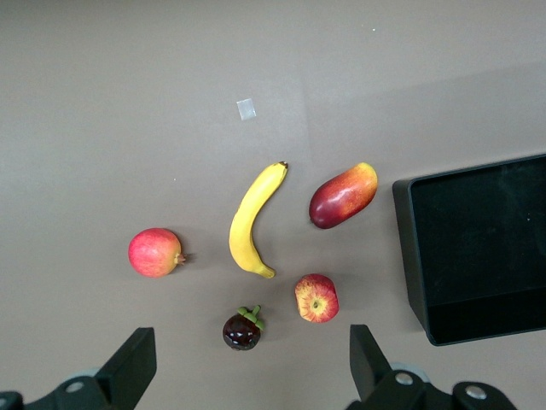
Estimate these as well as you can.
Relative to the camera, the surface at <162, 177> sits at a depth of 21.3 inches.
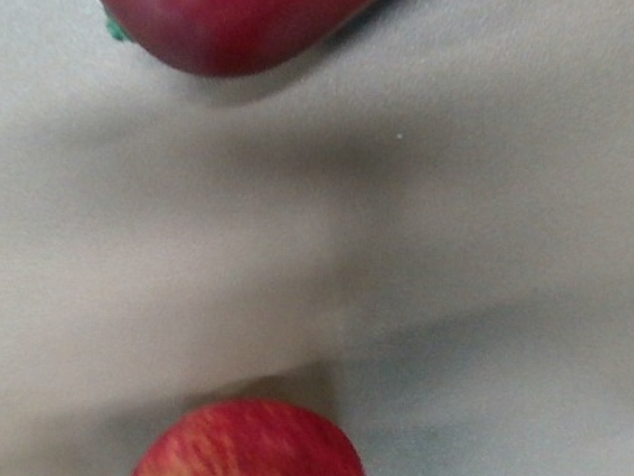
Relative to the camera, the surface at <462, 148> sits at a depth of 6.1 inches.
